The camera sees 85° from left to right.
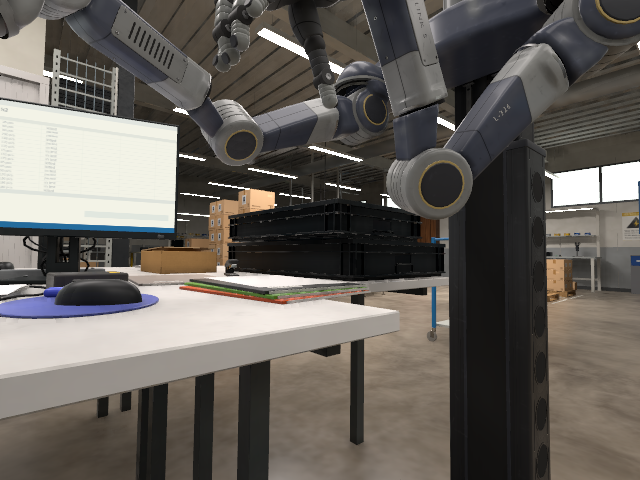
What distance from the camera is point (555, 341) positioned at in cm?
338.2

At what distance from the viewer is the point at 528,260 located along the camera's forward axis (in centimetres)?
64.5

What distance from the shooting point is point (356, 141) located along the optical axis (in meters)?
0.782

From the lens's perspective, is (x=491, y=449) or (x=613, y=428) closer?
(x=491, y=449)

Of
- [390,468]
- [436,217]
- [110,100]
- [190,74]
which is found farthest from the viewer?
[110,100]

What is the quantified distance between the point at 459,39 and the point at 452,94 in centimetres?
655.4

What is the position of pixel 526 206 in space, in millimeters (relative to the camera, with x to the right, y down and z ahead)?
(387, -63, 649)

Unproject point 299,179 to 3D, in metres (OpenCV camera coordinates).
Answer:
(-0.774, -2.286, 13.087)

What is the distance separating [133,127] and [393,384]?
201.3cm

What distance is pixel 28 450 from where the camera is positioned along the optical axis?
1.424 metres

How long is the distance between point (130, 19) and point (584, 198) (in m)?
11.293

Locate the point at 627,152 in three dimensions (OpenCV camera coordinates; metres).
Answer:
(7.556, -2.150, 8.513)

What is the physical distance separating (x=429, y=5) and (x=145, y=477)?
5186mm

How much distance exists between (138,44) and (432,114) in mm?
379

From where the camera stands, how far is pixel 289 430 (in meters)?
1.610

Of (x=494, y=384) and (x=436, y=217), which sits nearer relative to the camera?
(x=436, y=217)

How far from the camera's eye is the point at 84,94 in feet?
8.097

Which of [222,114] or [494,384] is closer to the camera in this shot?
[222,114]

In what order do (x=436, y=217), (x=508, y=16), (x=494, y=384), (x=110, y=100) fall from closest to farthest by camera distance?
(x=436, y=217) < (x=508, y=16) < (x=494, y=384) < (x=110, y=100)

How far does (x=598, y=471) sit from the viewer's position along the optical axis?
1.327 meters

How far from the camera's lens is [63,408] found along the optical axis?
5.940ft

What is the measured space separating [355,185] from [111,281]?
14.838 m

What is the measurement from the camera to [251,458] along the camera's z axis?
2.073 ft
